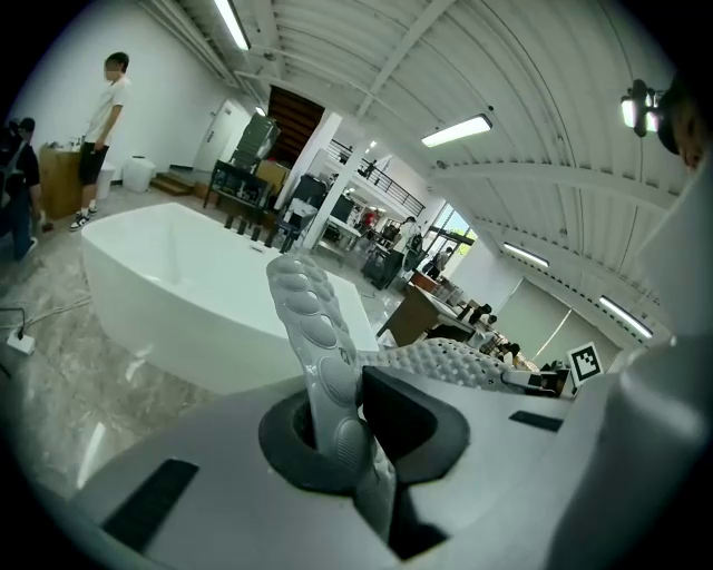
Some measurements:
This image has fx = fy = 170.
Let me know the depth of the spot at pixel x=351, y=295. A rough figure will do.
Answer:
roughly 4ft
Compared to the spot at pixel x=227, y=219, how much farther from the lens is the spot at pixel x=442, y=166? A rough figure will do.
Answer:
roughly 4ft
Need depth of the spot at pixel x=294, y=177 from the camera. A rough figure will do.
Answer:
roughly 10ft
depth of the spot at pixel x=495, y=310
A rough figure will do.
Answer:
roughly 14ft
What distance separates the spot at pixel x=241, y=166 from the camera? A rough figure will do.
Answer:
roughly 7ft
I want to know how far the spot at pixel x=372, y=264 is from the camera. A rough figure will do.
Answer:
roughly 13ft
